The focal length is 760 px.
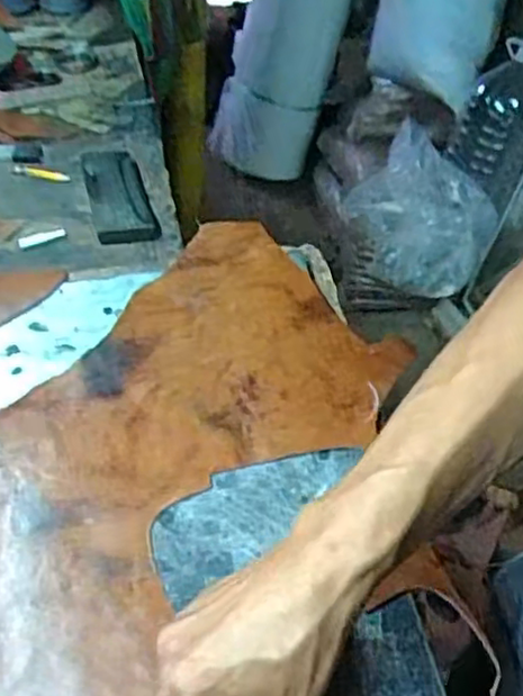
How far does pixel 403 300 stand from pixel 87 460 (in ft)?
4.84

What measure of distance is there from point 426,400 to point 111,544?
0.21 m

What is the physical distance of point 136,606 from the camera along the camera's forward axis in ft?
1.42

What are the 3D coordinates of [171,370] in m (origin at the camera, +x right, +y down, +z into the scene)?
(-0.064, 0.016, 0.547)

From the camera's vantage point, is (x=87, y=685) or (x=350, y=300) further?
(x=350, y=300)

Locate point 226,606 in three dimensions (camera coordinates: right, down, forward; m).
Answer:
(-0.016, 0.119, 0.350)

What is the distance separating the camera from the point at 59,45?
3.411 feet

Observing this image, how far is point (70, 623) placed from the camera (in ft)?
1.39

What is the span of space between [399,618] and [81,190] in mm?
519

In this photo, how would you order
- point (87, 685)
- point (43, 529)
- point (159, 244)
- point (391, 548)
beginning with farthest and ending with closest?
point (159, 244)
point (43, 529)
point (87, 685)
point (391, 548)

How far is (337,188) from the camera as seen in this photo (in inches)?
78.93

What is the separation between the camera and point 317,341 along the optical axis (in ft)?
1.85

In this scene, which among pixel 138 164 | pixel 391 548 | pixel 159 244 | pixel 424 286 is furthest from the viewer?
pixel 424 286

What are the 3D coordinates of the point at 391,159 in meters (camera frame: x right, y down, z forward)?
(0.326, -0.472, 1.863)

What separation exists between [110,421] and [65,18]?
806 mm

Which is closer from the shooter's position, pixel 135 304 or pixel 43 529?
pixel 43 529

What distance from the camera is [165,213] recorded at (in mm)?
754

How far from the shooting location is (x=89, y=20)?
42.99 inches

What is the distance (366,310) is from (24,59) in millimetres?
1155

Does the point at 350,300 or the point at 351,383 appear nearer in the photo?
the point at 351,383

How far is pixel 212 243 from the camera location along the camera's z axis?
626 millimetres

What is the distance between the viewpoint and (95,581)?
44.0 cm
